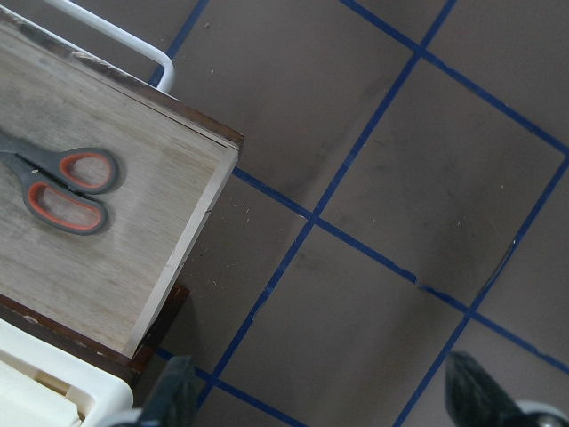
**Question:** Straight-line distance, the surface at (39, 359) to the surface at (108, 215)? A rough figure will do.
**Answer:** 5 inches

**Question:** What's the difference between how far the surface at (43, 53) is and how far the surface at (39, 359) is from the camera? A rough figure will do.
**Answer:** 2 inches

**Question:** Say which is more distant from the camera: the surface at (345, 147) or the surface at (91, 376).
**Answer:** the surface at (345, 147)

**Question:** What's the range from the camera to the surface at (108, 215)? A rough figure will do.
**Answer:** 14 inches

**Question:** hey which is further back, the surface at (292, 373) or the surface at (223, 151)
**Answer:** the surface at (292, 373)

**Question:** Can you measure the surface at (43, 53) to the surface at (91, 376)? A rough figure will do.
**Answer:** 10 inches

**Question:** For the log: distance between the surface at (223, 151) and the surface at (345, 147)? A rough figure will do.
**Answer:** 8 inches

